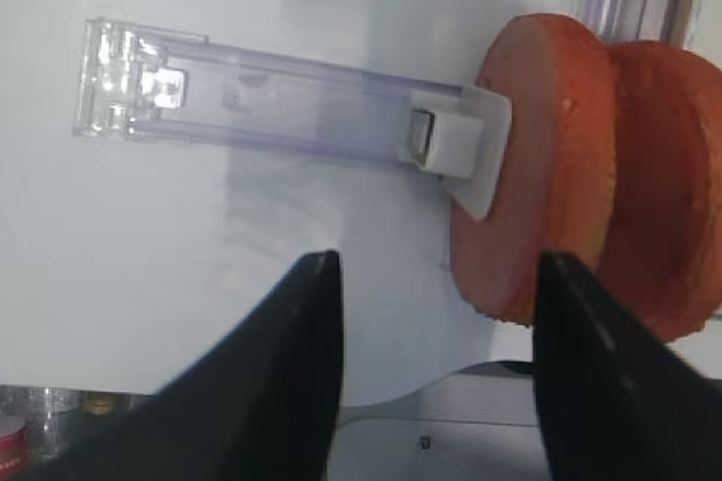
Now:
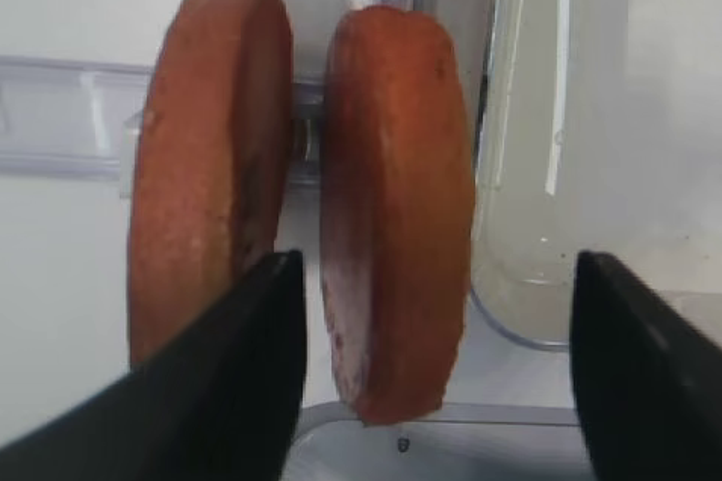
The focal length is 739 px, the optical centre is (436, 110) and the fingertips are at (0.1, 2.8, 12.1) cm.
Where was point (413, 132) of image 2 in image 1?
[721, 127]
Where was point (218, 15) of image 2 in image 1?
[581, 36]
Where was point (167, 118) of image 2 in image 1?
[579, 105]
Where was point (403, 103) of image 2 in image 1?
[709, 107]
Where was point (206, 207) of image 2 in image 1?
[608, 166]
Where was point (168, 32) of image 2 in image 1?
[553, 44]
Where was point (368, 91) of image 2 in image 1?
[673, 97]
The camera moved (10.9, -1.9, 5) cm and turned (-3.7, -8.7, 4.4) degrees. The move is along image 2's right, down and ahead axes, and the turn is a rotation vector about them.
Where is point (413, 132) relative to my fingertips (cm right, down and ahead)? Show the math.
In image 1: (721, 127)
Lens distortion: small
With the camera's turn undone = (721, 127) rotated by (3.7, 8.7, -4.4) degrees = (858, 51)
Disparity in x = 858 - 413 = 445 px
Pixels from centre = 858 - 436 = 422 px
Depth = (focal length * move right - pixels from centre * move ahead) / disparity = (739 * 10.9 - 422 * 5) / 445 = (8055.1 - 2110) / 445 = 5945.1 / 445 = 13.4 cm
Right of the camera = (x - centre x) * depth / focal length = (413 - 436) * 13.4 / 739 = -0.4 cm
Down from the camera = (y - centre y) * depth / focal length = (132 - 110) * 13.4 / 739 = 0.4 cm
From the fingertips = (right, down, depth) - fingertips = (-0.4, 0.4, 13.4) - (0.1, 2.8, 12.1) = (-0.5, -2.4, 1.3) cm
Between the fingers? no
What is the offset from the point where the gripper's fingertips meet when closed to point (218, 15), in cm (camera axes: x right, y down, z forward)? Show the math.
In image 1: (581, 36)
Lens distortion: small
With the camera's turn undone = (581, 36) rotated by (3.7, 8.7, -4.4) degrees = (696, -33)
Disparity in x = 696 - 218 = 478 px
Pixels from centre = 696 - 436 = 260 px
Depth = (focal length * move right - pixels from centre * move ahead) / disparity = (739 * 10.9 - 260 * 5) / 478 = (8055.1 - 1300) / 478 = 6755.1 / 478 = 14.1 cm
Right of the camera = (x - centre x) * depth / focal length = (218 - 436) * 14.1 / 739 = -4.2 cm
Down from the camera = (y - centre y) * depth / focal length = (15 - 110) * 14.1 / 739 = -1.8 cm
From the fingertips = (right, down, depth) - fingertips = (-4.2, -1.8, 14.1) - (0.1, 2.8, 12.1) = (-4.3, -4.6, 2.0) cm
Between the fingers? no
